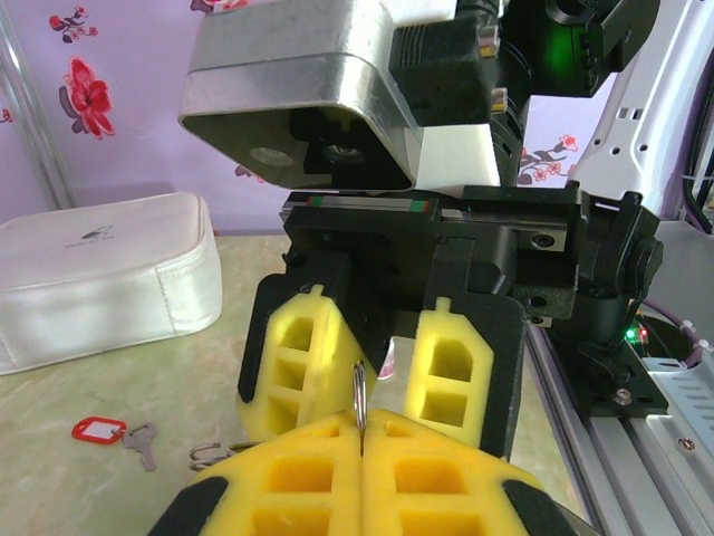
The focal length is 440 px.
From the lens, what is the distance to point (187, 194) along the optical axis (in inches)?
24.14

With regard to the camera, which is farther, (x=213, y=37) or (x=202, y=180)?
(x=202, y=180)

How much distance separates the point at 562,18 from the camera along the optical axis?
17.4 cm

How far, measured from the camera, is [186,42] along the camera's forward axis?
0.643m

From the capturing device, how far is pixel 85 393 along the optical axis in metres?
0.409

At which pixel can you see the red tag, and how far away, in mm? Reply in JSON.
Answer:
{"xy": [98, 429], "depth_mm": 368}

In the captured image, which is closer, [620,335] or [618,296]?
[618,296]

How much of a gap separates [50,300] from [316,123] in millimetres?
446

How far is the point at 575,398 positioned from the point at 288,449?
1.173ft

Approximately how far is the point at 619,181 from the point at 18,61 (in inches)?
32.75

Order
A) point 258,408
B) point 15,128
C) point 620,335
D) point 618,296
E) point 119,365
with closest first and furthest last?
1. point 258,408
2. point 618,296
3. point 620,335
4. point 119,365
5. point 15,128

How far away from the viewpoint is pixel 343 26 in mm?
73

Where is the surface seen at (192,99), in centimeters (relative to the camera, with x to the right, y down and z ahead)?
(-3.4, -3.5, 9.0)

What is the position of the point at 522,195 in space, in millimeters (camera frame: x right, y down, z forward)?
(46, -20, 123)

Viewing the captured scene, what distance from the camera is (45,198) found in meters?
0.745

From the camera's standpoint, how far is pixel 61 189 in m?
0.753

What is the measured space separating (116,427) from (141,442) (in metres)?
0.033

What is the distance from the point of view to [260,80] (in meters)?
0.080
